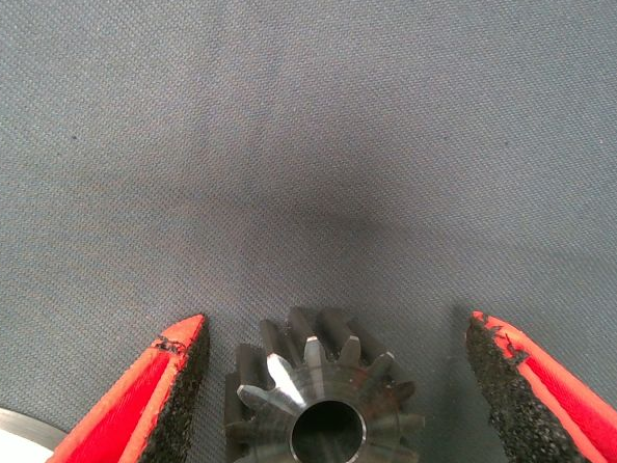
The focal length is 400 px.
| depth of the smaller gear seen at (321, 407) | 8 cm |
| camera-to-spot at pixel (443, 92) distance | 11 cm |
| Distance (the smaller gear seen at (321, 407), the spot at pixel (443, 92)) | 9 cm |
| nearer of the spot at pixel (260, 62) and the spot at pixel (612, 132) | the spot at pixel (260, 62) |
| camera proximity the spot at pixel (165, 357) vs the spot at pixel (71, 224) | the spot at pixel (165, 357) |
